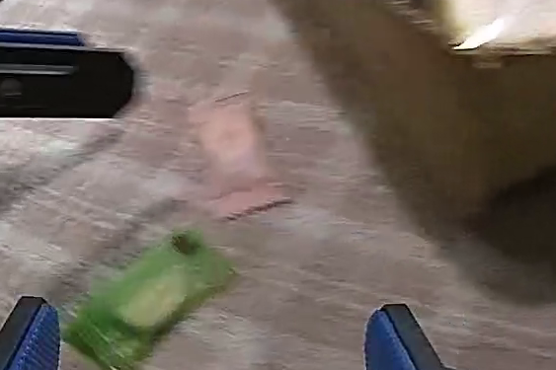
* **the green packet estimated length:** 1.9 inches
